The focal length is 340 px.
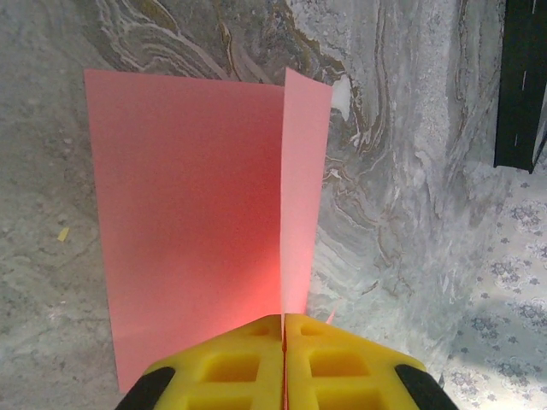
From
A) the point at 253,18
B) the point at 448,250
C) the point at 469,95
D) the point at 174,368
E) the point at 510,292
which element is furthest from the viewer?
the point at 510,292

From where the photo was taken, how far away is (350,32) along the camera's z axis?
5.88 inches

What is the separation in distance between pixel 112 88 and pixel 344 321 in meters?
0.20

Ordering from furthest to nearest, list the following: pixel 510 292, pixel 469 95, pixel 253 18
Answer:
pixel 510 292, pixel 469 95, pixel 253 18

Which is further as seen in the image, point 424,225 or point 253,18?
point 424,225

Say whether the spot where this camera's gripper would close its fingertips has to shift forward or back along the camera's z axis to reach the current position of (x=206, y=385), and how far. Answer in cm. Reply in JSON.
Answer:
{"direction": "back", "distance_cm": 3.4}

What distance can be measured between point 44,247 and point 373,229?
0.609ft

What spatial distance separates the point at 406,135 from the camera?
0.724ft

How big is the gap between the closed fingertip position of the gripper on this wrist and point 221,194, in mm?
53

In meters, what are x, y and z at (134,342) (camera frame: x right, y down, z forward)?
(-0.048, 0.046, 0.112)

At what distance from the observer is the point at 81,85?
0.263ft

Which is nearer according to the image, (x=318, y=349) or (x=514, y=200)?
(x=318, y=349)

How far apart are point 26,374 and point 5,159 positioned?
0.191ft

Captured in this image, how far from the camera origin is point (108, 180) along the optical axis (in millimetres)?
91

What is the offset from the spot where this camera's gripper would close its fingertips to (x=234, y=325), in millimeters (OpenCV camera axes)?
(-21, 19, 56)

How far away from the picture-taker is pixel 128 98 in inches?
3.51

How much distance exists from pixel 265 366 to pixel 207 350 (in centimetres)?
1.4

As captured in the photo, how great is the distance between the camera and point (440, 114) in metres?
0.26

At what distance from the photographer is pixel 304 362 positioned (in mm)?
65

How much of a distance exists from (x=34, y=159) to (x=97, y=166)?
0.01 m

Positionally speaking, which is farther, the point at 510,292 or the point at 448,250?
the point at 510,292

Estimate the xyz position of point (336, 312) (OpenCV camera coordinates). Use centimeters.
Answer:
(3.8, 6.9, 21.7)

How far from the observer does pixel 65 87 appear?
0.08 m

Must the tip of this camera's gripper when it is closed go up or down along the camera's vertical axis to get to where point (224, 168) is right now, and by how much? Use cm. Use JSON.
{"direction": "up", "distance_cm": 4.8}

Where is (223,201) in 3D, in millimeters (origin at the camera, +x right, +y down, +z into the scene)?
(-20, -2, 123)

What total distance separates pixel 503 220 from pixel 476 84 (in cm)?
46.6

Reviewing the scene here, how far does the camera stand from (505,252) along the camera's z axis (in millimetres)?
643
